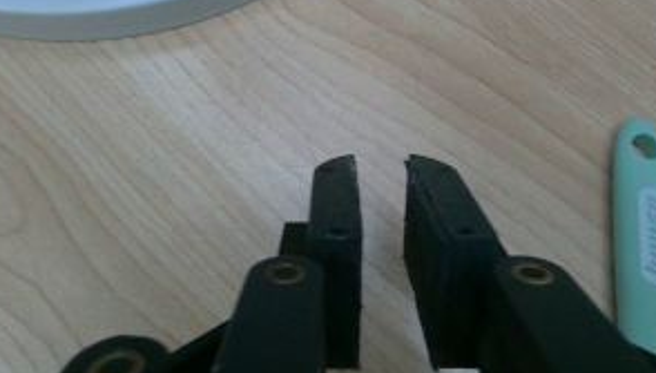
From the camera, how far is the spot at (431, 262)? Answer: Roughly 7.9 cm from the viewpoint.
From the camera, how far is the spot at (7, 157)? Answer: Roughly 13.1 cm from the viewpoint.
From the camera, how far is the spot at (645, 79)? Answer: Roughly 13.9 cm from the viewpoint.
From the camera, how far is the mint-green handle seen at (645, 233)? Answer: Roughly 11.9 cm from the viewpoint.
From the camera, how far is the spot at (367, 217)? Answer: Roughly 12.7 cm from the viewpoint.
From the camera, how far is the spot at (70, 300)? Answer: Roughly 12.1 cm from the viewpoint.
